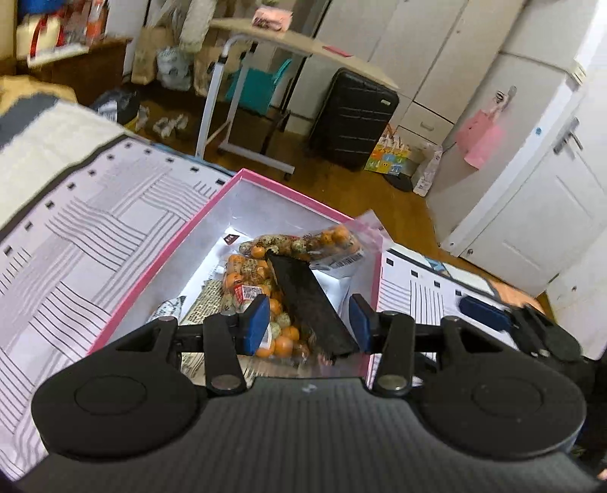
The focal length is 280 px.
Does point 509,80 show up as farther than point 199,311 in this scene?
Yes

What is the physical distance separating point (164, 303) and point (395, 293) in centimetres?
34.6

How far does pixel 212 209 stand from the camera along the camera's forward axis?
30.3 centimetres

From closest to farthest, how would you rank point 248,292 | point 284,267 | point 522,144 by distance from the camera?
point 248,292 → point 284,267 → point 522,144

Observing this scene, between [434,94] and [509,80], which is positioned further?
[434,94]

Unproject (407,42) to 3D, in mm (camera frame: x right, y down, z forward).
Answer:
(555, -1070, 1244)

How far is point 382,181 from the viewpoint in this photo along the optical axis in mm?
1708

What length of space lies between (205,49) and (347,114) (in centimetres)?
79.8

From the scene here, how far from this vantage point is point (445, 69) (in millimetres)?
1327

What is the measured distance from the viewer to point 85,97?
0.69 metres

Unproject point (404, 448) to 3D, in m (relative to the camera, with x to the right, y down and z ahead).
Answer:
(0.018, 0.041, 0.040)

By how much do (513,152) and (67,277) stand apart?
5.038ft

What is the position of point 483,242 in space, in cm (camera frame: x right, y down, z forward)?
(96.9, 4.6, 134.4)

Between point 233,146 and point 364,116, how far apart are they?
2.266 feet

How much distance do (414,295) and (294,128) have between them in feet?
4.74

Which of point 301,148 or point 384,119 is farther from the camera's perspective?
point 301,148

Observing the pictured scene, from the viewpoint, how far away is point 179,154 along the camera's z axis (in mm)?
486

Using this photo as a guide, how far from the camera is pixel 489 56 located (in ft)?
3.97

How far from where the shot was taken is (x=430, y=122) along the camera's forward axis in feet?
5.20

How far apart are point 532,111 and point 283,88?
1325 millimetres

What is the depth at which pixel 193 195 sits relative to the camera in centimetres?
42.6

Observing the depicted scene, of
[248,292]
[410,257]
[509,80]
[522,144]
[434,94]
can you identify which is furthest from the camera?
[434,94]

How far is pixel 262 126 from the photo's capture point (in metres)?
1.50
